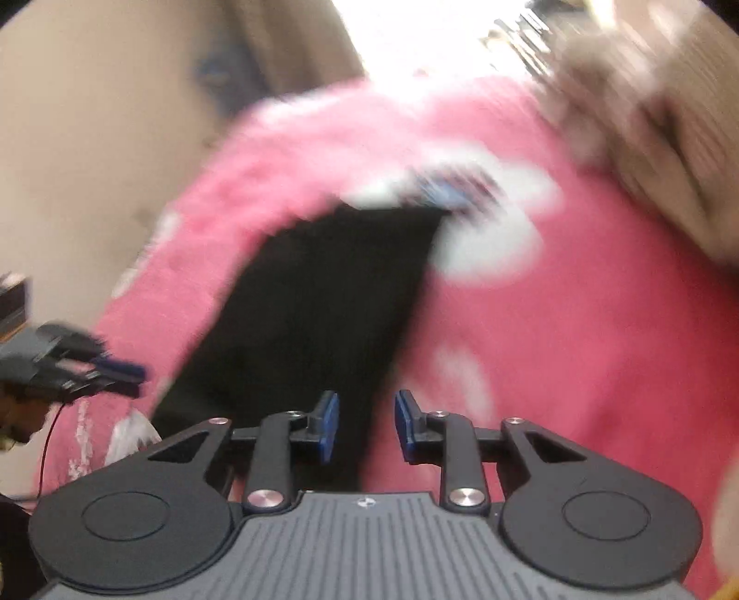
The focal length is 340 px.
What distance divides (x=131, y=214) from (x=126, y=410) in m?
1.20

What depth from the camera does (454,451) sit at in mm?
75

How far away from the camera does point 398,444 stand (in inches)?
8.59

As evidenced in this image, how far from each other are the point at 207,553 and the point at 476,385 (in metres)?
0.21

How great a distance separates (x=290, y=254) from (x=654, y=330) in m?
0.33

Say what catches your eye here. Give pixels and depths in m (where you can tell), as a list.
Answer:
- black garment (324, 300): 0.287 m
- beige wall (93, 139)

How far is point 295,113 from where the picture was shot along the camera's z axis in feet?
2.18

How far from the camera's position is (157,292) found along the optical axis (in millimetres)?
429

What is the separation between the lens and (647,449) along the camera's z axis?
153 millimetres

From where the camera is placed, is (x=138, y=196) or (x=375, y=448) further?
(x=138, y=196)

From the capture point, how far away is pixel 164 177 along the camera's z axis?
1257 mm

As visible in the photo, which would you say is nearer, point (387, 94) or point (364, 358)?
point (364, 358)

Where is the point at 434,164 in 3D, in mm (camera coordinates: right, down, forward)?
(83, -193, 401)

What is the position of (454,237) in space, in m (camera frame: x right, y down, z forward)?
(0.080, -0.073, 0.311)

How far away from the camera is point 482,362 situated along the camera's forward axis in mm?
232

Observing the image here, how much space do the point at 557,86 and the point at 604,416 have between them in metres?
0.44

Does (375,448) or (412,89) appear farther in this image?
(412,89)

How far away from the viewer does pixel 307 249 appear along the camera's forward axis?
32.8cm
